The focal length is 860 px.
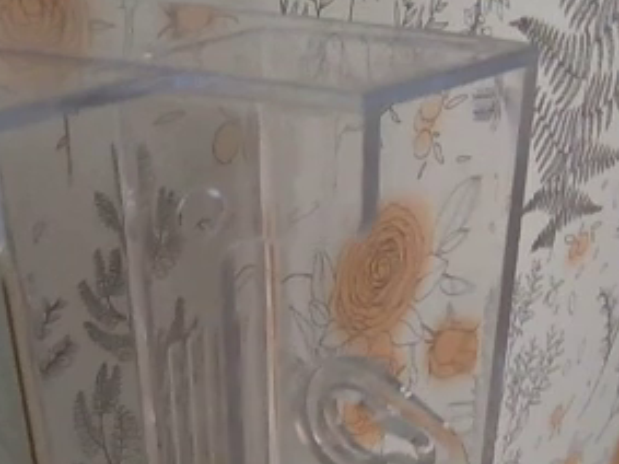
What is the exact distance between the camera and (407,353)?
10.82 inches

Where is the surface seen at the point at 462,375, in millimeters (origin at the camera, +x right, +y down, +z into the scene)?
(52, 50, 306)

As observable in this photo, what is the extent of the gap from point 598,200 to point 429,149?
118mm

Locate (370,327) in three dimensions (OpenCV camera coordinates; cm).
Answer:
(1.7, 2.8, 25.6)

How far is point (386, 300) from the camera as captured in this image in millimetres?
258

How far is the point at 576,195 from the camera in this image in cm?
32.9

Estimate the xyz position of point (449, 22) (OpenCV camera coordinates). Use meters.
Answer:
(0.037, -0.056, 0.243)

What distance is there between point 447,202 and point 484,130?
25 mm

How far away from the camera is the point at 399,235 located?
0.832ft

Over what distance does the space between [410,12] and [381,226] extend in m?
0.058

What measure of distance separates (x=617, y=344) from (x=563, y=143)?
0.437 ft

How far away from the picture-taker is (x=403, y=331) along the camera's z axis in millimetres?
270

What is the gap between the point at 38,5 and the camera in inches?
5.49

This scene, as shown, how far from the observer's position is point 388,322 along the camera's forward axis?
0.262 m

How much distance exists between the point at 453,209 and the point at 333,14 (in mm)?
86

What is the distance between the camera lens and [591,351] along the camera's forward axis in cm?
38.4

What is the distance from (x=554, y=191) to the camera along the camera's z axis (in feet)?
1.037
